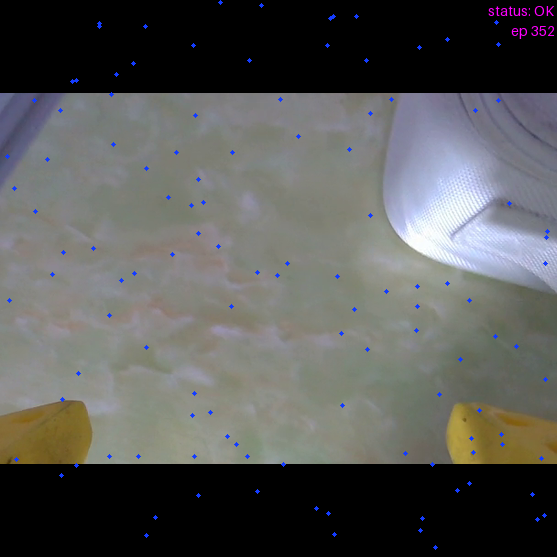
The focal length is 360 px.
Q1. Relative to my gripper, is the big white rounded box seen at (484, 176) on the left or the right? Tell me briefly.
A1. Right, no doubt.

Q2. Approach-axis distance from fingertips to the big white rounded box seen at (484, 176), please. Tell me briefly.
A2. 6.1 centimetres or so.

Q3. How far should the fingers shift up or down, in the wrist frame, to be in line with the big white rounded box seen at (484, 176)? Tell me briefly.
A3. Move 4.5 centimetres up.

